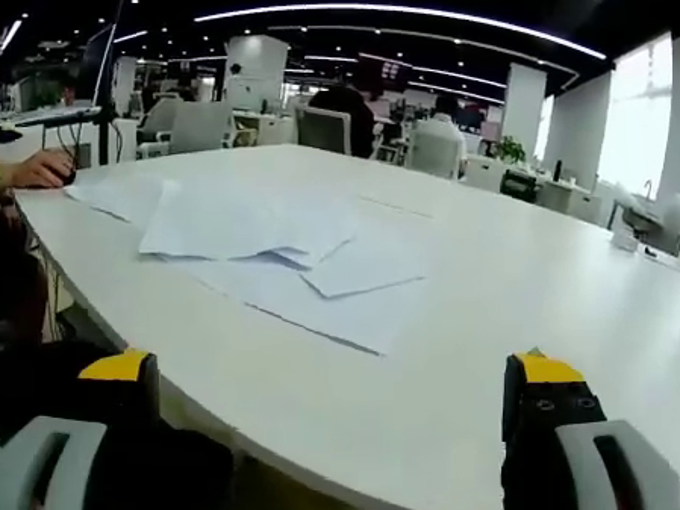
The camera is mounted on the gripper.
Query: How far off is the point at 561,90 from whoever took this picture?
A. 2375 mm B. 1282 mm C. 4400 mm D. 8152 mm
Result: C.
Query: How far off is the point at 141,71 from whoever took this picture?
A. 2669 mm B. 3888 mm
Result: B.
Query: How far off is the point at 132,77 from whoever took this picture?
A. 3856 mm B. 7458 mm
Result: A.
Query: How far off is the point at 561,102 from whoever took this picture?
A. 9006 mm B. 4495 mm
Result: B.
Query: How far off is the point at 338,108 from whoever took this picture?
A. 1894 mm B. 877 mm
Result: A.
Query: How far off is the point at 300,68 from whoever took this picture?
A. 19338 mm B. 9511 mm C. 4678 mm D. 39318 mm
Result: C.
